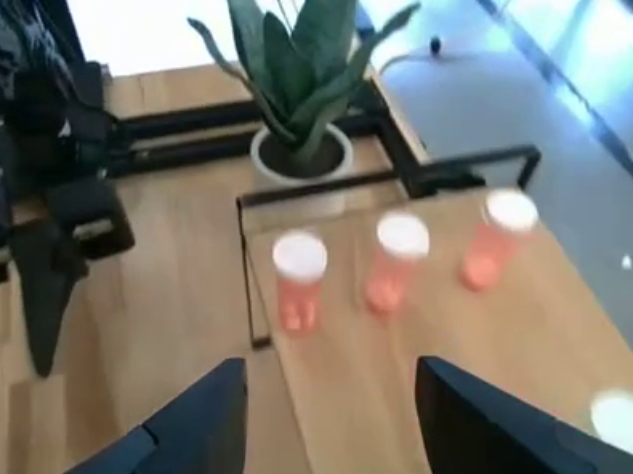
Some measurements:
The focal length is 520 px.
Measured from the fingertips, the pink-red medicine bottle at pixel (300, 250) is 6 inches away.
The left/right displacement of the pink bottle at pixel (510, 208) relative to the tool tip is 4 inches right.
